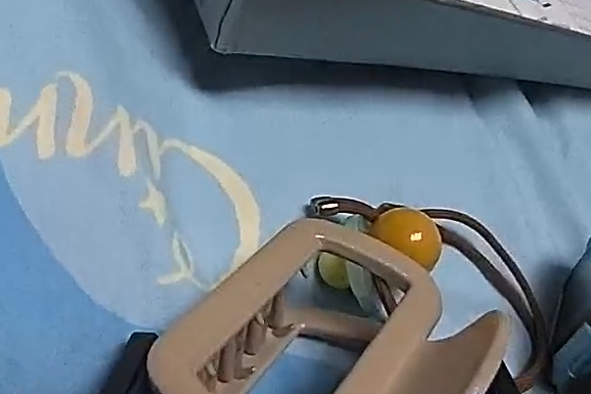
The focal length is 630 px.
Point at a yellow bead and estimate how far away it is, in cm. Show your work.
Position in the image: (409, 231)
Edges: (383, 214), (440, 251)
Size in pixels = √((440 − 383)² + (251 − 214)²) = 68 px
Real size ≈ 1.6 cm
Distance from the camera = focal length × real size ÷ size in pixels = 630 × 1.6 ÷ 68 = 14.8 cm
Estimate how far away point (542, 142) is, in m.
0.221
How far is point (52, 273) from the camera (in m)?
0.101
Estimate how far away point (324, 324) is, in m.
0.125
